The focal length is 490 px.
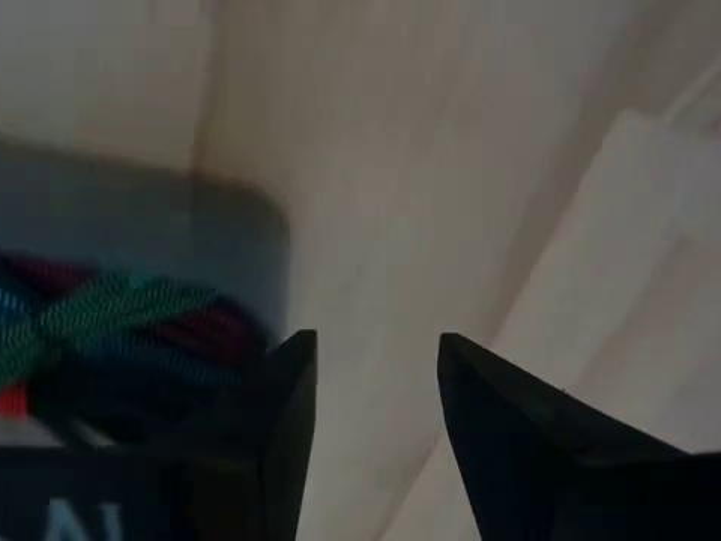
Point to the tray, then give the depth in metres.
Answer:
[83, 196], 0.182 metres

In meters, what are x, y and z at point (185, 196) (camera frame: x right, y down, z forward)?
(-0.067, -0.028, 0.183)

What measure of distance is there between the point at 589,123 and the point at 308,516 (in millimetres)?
240

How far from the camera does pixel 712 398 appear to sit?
9.05 inches

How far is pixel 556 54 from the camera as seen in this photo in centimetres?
16.1

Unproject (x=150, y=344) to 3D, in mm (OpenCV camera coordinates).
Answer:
(-82, 29, 186)

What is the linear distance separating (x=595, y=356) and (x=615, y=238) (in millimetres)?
58

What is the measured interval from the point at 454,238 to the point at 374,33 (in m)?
0.079

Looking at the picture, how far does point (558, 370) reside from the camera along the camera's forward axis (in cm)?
22.2

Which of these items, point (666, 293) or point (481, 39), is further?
point (666, 293)

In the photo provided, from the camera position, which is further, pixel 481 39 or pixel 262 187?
pixel 262 187

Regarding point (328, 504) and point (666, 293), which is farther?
point (328, 504)

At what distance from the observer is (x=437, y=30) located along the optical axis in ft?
0.516

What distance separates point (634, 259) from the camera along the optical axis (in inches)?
7.71

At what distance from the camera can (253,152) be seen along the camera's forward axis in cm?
17.5

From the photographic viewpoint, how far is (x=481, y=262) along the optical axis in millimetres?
196

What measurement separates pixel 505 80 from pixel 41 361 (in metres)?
0.190

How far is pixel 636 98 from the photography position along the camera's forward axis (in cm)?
16.7
